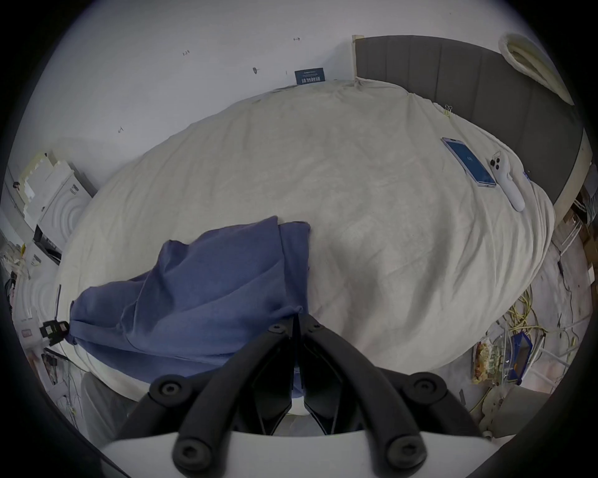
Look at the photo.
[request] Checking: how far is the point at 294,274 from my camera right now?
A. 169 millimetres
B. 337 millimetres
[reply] A. 169 millimetres
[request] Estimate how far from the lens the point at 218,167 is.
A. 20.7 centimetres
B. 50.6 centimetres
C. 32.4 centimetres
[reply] C. 32.4 centimetres
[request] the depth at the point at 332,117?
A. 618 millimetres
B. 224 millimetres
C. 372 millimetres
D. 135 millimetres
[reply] C. 372 millimetres
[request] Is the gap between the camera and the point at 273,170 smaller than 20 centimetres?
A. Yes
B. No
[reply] B. No
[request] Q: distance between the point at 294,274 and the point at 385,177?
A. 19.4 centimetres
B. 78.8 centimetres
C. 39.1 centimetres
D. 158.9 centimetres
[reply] A. 19.4 centimetres
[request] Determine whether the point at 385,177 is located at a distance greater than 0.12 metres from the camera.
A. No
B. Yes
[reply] B. Yes
